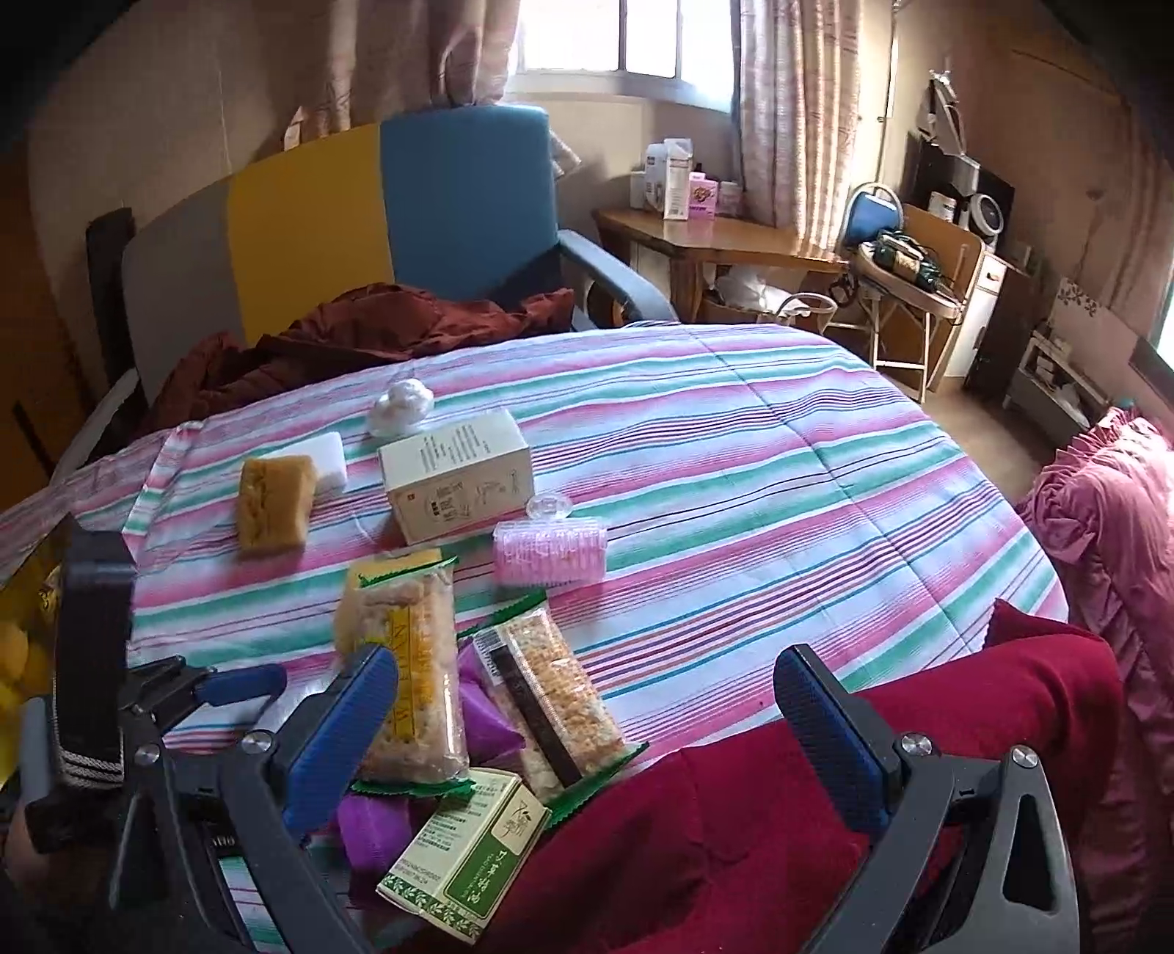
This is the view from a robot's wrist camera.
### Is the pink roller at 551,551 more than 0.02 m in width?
Yes

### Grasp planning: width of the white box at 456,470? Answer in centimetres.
10 cm

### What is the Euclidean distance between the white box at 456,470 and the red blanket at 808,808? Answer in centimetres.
26 cm

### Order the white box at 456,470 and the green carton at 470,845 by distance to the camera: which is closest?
The green carton

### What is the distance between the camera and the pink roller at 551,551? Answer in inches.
10 in

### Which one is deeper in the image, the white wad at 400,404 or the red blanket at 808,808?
The white wad

